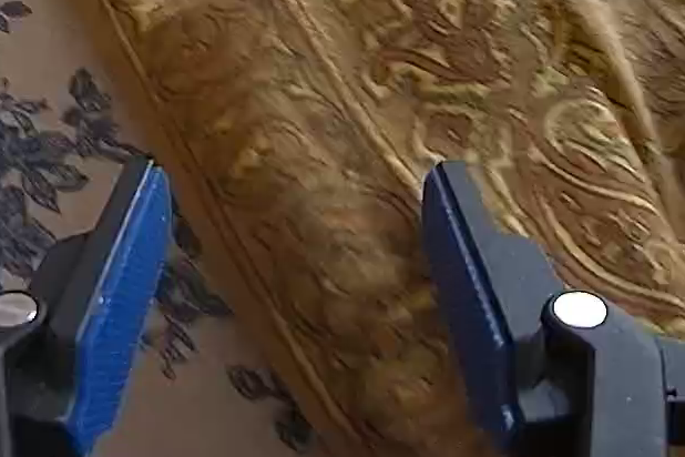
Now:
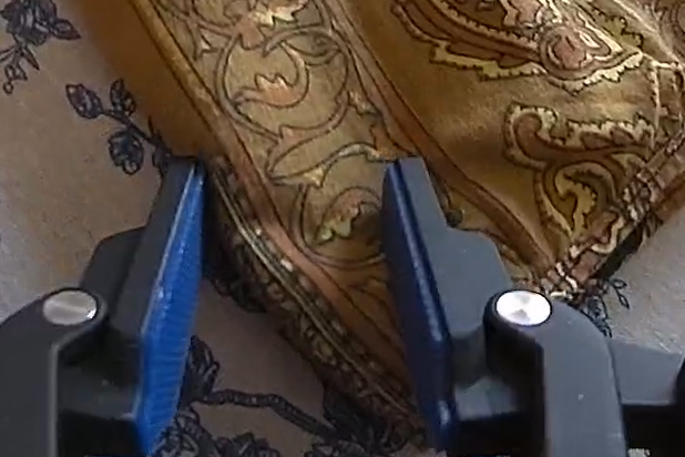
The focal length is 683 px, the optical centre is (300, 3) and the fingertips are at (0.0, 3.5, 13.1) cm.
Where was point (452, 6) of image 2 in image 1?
[604, 266]
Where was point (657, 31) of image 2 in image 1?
out of view
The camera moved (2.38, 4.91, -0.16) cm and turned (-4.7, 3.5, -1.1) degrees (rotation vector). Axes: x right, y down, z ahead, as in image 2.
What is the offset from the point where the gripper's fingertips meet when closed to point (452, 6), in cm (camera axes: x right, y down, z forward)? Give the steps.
In image 1: (604, 266)
Lens distortion: too large to triangulate
Depth by eye ≈ 14.2 cm
Right of the camera = (x - centre x) * depth / focal length = (452 - 300) * 14.2 / 683 = 3.2 cm
Down from the camera = (y - centre y) * depth / focal length = (6 - 3) * 14.2 / 683 = 0.1 cm
Offset = (right, down, depth) - fingertips = (3.2, 0.1, 14.2) - (0.0, 3.5, 13.1) = (3.2, -3.4, 1.1) cm
Is that point where the fingertips would close? no
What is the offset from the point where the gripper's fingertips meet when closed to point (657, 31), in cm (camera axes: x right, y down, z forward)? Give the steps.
In image 1: out of view, so can't triangulate
Depth by eye ≈ 15.3 cm
Right of the camera ≈ 8.9 cm
Down from the camera ≈ 0.7 cm
Offset = (right, down, depth) - fingertips = (8.9, 0.7, 15.3) - (0.0, 3.5, 13.1) = (8.9, -2.8, 2.2) cm
Is that point where the fingertips would close? no
